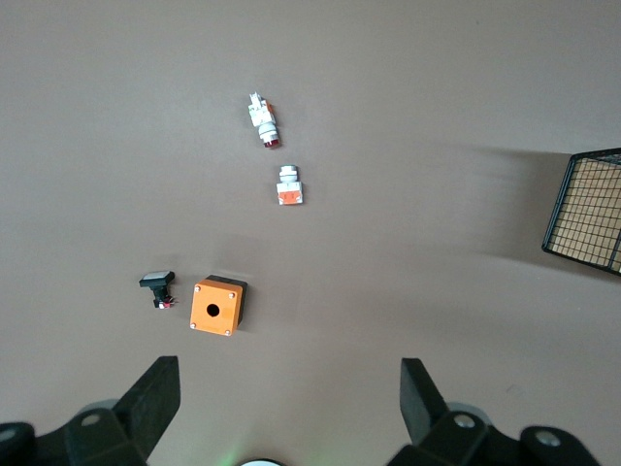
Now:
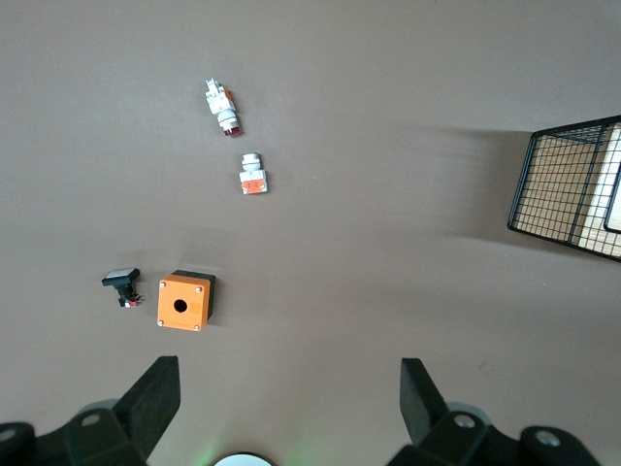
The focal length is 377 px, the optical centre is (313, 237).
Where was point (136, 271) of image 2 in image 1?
[171, 274]
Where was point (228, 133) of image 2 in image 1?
[268, 145]
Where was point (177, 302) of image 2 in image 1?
[210, 306]
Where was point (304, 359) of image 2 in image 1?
[329, 370]
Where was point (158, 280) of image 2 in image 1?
[193, 283]
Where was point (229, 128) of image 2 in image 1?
[269, 140]
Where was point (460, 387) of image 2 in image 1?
[486, 409]
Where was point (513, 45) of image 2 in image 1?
[555, 67]
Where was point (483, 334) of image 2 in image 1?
[513, 356]
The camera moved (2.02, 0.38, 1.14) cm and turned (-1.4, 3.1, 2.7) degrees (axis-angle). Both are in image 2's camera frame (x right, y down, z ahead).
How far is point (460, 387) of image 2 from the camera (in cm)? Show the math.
Match in image 1: (486, 409)
Lens distortion: small
Corrected for the turn = (486, 409) rotated by (1.4, -3.1, -2.7) degrees = (468, 387)
Parallax in x = 468 − 460 = 8 px, too small to triangulate
Depth by eye ≈ 66.7 cm
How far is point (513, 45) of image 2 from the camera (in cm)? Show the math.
Match in image 1: (555, 67)
Lens distortion: small
Corrected for the turn = (555, 67) rotated by (1.4, -3.1, -2.7) degrees = (522, 51)
Parallax in x = 522 − 513 = 9 px, too small to triangulate
Depth by eye ≈ 57.0 cm
